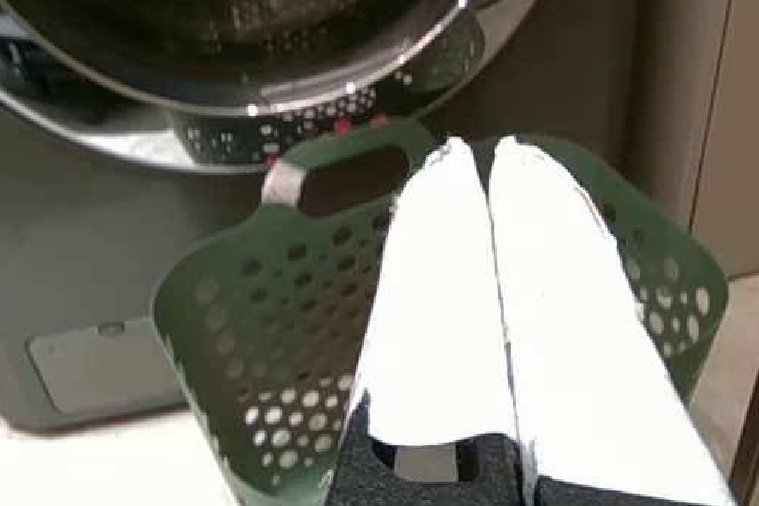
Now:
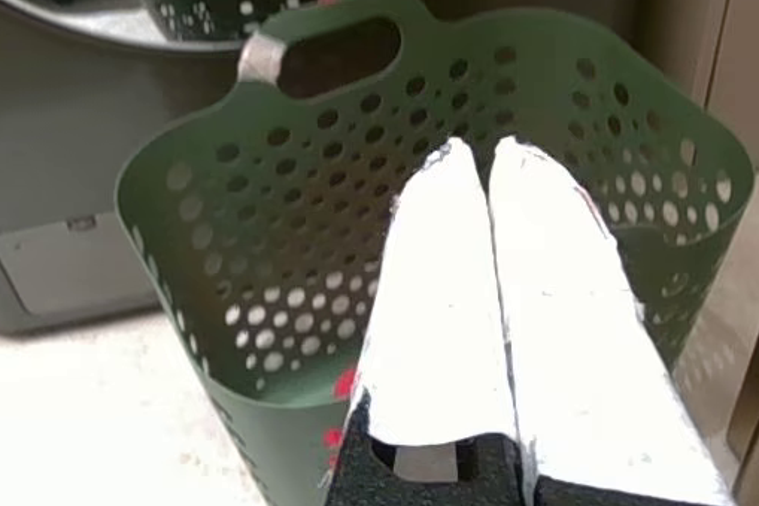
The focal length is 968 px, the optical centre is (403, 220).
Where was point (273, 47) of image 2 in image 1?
[294, 173]
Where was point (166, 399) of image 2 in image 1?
[189, 495]
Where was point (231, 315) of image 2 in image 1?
[251, 415]
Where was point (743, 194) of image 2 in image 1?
[719, 308]
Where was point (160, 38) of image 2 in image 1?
[188, 161]
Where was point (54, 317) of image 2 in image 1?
[82, 415]
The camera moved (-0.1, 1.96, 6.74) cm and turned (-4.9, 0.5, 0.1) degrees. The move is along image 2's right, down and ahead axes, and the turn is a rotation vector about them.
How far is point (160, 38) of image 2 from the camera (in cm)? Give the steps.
In image 1: (188, 161)
Lens distortion: small
Without the rotation = (188, 161) rotated by (4.9, -0.5, -0.1) degrees = (177, 77)
Disparity in y = 77 - 38 = 39 px
Pixels from centre = 77 - 220 = -143 px
Depth = (focal length × move down - pixels from centre × move ahead) / disparity = (968 × 1.96 - (-143) × 6.74) / 39 = (1897.28 - (-963.82)) / 39 = 2861.1 / 39 = 73.4 cm
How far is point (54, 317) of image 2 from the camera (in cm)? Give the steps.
In image 1: (82, 415)
Lens distortion: small
Without the rotation = (82, 415) rotated by (4.9, -0.5, -0.1) degrees = (77, 331)
Disparity in x = 77 - 54 = 23 px
Pixels from centre = 77 - 403 = -326 px
Depth = (focal length × move right - pixels from centre × move ahead) / disparity = (968 × (-0.1) - (-326) × 6.74) / 23 = (-96.8 - (-2197.24)) / 23 = 2100.44 / 23 = 91.3 cm
